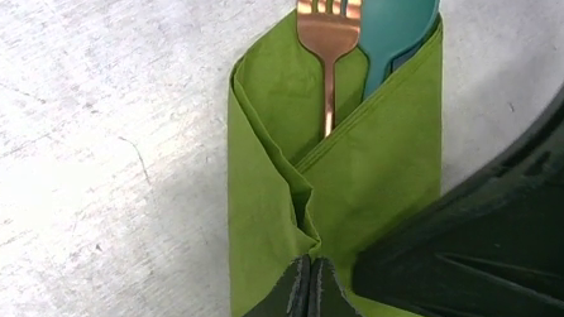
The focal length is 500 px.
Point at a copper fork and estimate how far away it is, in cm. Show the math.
Location: (328, 27)
Edge pixels: (298, 17), (360, 20)
Apparent span = sqrt((360 - 298)**2 + (20 - 17)**2) = 62 px
Actual span ~ 2.6 cm
Distance from the camera = focal length * actual span / apparent span = 500 * 2.6 / 62 = 21.0 cm
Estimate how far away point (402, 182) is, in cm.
21.3
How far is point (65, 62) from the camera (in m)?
0.184
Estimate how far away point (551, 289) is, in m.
0.145
